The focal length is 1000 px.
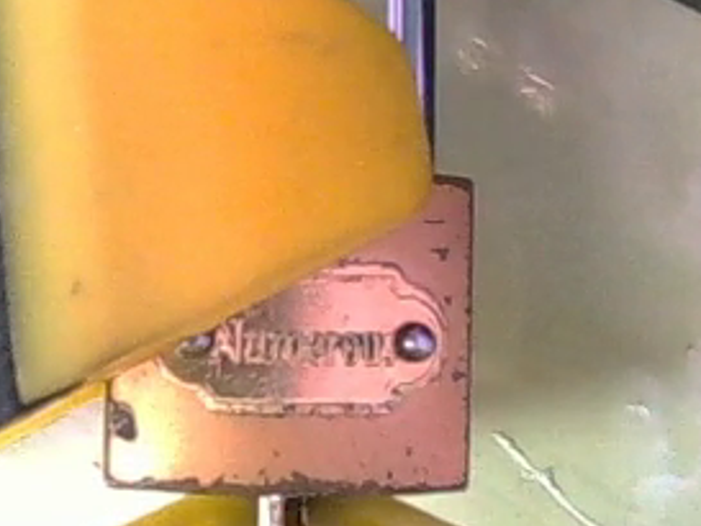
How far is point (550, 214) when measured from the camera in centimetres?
13.0

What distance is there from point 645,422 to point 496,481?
0.062ft

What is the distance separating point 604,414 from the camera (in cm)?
12.4

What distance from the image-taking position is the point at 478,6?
5.44 inches

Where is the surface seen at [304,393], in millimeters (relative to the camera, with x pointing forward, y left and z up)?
(79, 4, -10)

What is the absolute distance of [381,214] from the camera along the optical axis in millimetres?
72

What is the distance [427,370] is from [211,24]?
34 mm

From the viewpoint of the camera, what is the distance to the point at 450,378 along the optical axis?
3.19 inches

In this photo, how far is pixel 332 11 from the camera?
7.0 centimetres

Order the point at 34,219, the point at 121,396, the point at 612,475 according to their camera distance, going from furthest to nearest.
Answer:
the point at 612,475 > the point at 121,396 > the point at 34,219

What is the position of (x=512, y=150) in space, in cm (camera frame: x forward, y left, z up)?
(13.3, -2.1, 1.5)

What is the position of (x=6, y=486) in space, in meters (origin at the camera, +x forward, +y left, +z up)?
(0.141, 0.048, -0.031)

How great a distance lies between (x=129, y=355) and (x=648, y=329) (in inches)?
3.32

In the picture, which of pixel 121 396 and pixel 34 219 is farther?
pixel 121 396

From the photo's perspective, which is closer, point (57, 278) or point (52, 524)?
point (57, 278)

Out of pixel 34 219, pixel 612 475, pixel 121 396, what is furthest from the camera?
pixel 612 475

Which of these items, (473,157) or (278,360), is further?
(473,157)

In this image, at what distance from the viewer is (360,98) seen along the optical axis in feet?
0.23

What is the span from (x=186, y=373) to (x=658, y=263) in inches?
2.74

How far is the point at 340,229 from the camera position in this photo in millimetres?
68

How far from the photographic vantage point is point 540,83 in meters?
0.13

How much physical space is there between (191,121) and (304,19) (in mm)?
14
